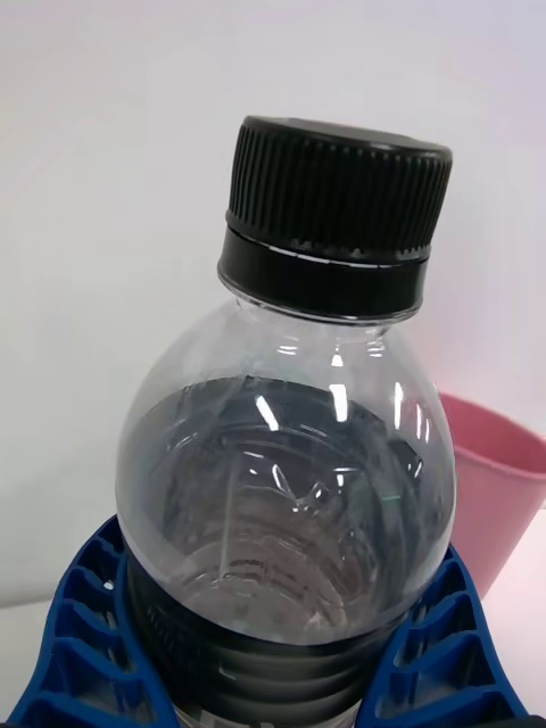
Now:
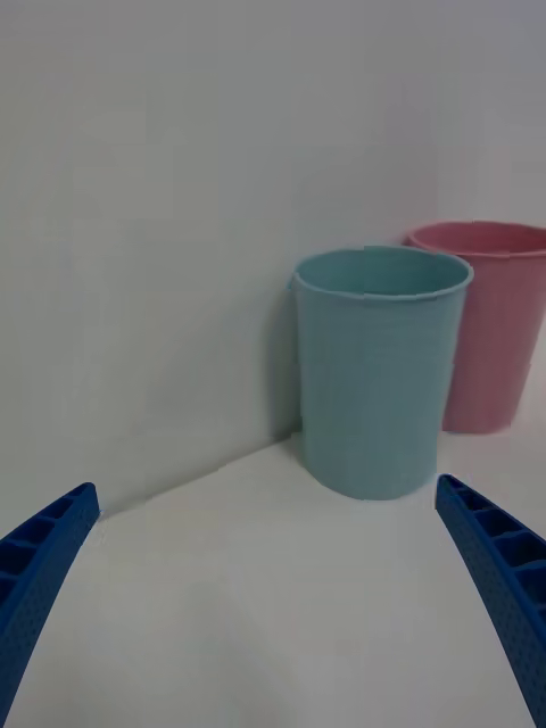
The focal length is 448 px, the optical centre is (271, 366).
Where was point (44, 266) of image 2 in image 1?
out of view
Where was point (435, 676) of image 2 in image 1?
out of view
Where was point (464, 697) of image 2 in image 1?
out of view
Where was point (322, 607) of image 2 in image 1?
out of view
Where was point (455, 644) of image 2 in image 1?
out of view
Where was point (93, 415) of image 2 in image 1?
out of view
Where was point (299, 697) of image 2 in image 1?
out of view
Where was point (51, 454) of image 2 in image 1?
out of view
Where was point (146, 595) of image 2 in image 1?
out of view
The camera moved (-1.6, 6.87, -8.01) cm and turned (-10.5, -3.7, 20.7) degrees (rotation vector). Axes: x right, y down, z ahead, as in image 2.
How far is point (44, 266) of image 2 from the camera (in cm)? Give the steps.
Same point in image 1: out of view, so can't triangulate
Depth by eye ≈ 35.4 cm
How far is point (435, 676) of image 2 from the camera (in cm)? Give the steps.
Same point in image 1: out of view, so can't triangulate
Depth by eye ≈ 30.2 cm
